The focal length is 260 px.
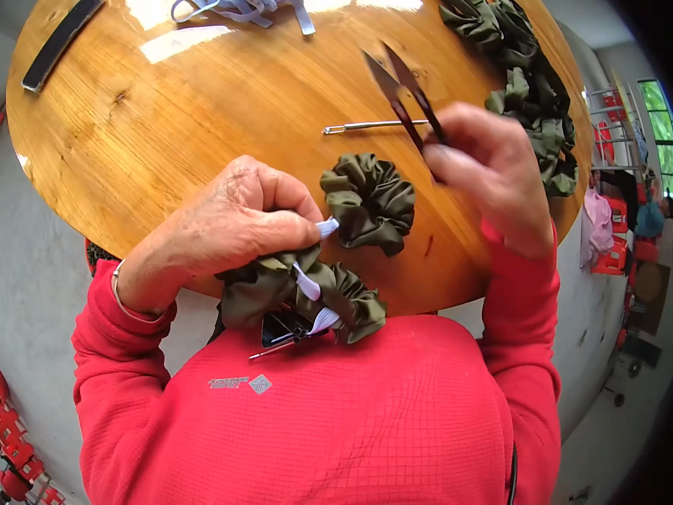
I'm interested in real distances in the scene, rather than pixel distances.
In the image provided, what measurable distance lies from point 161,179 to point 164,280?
103 mm

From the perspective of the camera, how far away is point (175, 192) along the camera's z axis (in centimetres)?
18.9

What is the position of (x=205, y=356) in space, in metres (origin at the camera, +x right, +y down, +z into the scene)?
(-0.108, 0.089, 0.186)

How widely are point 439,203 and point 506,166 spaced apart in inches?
4.91

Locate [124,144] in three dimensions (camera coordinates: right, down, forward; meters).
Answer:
(-0.196, -0.105, 0.168)

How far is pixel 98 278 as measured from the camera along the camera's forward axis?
0.152 meters

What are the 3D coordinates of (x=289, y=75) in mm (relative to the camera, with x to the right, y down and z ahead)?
(-38, -166, 198)

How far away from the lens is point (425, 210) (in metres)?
0.251

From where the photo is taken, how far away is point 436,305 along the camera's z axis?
263 millimetres

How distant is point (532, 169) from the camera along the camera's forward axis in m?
0.122

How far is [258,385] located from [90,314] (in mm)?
162

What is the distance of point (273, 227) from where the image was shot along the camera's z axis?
5.45 inches

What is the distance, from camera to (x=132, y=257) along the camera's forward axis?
0.135 meters

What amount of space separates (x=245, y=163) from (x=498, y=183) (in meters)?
0.154

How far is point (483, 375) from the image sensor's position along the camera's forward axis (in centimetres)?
18.5

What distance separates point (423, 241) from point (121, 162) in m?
0.308

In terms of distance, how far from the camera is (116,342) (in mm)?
151
